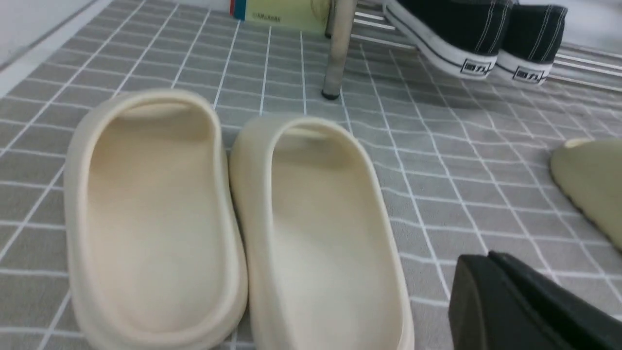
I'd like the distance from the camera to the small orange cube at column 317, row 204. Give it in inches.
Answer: not in frame
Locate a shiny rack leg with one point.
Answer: column 338, row 48
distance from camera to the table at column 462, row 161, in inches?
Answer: 18.0 in
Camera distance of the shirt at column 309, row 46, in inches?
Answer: not in frame
